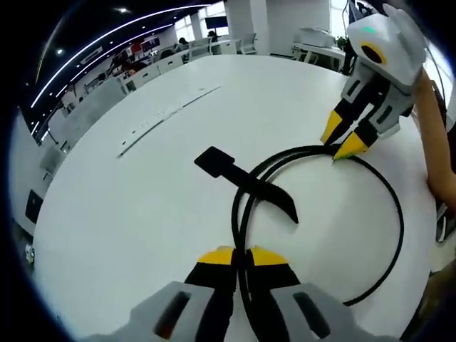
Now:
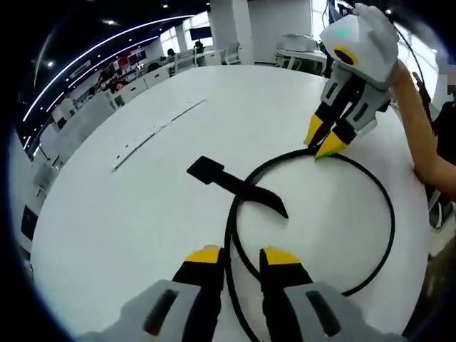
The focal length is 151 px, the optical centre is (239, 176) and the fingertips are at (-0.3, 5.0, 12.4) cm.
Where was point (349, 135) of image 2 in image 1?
[371, 137]
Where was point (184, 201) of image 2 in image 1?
[190, 194]
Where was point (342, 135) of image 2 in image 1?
[364, 137]
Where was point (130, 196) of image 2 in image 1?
[134, 185]
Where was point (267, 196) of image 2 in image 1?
[279, 194]
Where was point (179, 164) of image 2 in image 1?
[187, 153]
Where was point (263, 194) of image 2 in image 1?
[275, 193]
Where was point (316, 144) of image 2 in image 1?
[333, 142]
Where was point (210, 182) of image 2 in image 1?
[219, 176]
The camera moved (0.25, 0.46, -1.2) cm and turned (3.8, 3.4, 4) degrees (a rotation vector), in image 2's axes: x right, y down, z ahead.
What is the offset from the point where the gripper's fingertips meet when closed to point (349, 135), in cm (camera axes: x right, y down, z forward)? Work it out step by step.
Match in image 1: (371, 137)
Lens distortion: too large to triangulate
Depth by eye ≈ 13.5 cm
Right of the camera ≈ 12.7 cm
Down from the camera ≈ -4.7 cm
From the fingertips = (right, down, depth) - fingertips = (12.7, -4.7, 13.5) - (-0.3, 5.0, 12.4) = (13.0, -9.7, 1.1) cm
If I closed now, would that point be between the fingertips? no
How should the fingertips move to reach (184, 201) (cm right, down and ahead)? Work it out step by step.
Match in image 1: (190, 194)
Lens distortion: small
With the camera's turn undone = (190, 194) rotated by (-3.8, -3.4, -4) degrees = (181, 209)
Shift in y = 209 - 201 = 8 px, too small to triangulate
Depth by eye ≈ 17.2 cm
Right of the camera ≈ -6.6 cm
Down from the camera ≈ 3.0 cm
From the fingertips = (right, down, depth) - fingertips = (-6.6, 3.0, 17.2) - (-0.3, 5.0, 12.4) = (-6.3, -2.0, 4.8) cm
If I closed now, would that point be between the fingertips? no
